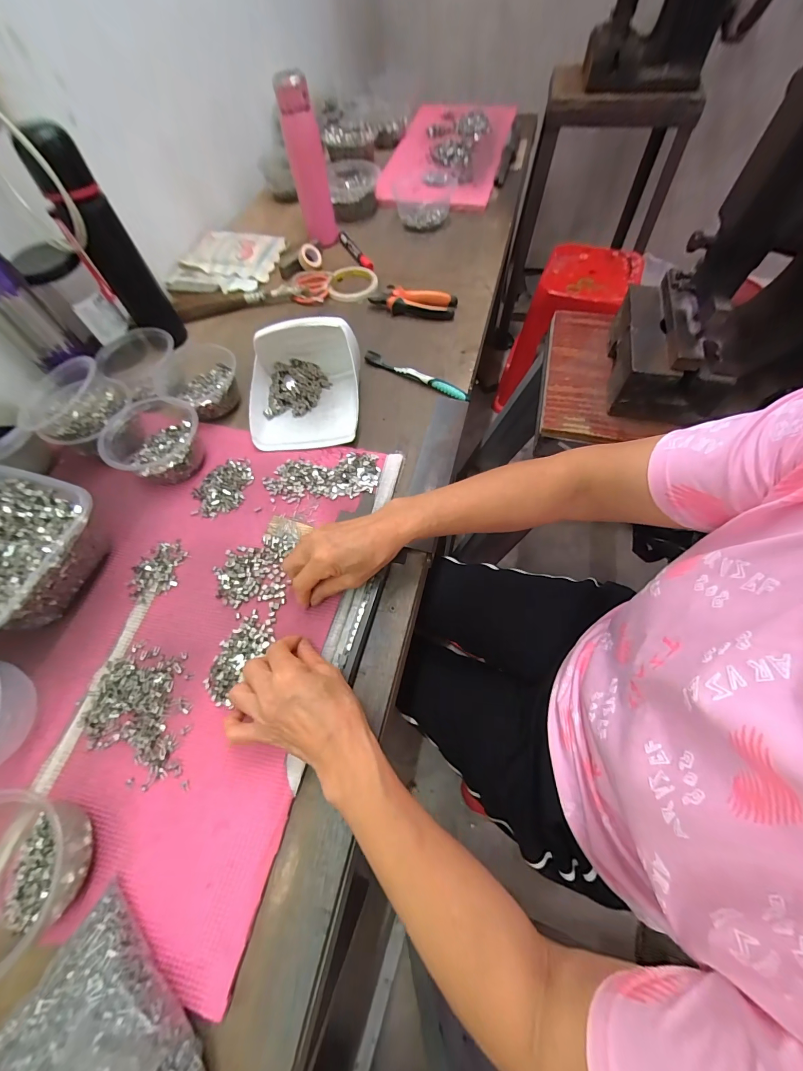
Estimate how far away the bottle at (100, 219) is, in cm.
51.8
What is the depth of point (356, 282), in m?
0.690
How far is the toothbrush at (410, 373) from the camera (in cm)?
56.0
